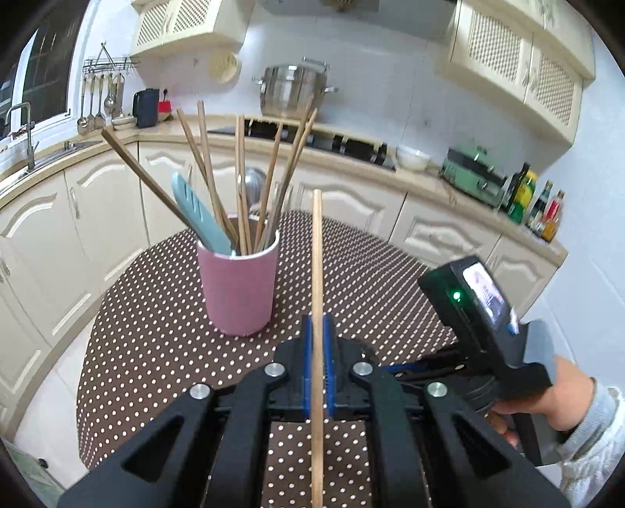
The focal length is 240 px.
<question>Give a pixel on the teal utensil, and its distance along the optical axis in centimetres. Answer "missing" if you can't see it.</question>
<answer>(201, 215), 17.3 centimetres</answer>
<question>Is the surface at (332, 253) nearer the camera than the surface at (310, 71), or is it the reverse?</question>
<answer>The surface at (332, 253)</answer>
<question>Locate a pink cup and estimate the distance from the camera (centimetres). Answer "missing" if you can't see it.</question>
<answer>(238, 289), 21.6 centimetres</answer>
